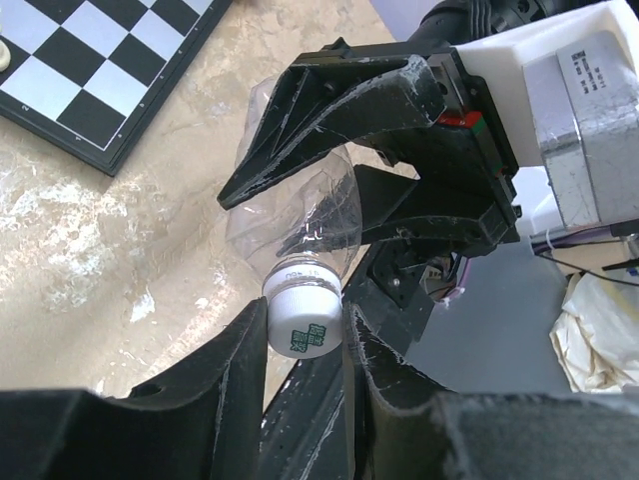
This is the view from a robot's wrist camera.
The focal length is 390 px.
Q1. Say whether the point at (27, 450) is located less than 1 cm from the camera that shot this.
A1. no

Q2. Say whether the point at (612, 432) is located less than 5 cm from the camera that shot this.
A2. yes

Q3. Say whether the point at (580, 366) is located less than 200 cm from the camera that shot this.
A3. yes

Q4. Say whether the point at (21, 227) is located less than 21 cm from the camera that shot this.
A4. no

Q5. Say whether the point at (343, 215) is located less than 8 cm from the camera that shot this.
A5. no

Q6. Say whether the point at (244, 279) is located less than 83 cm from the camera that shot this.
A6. yes

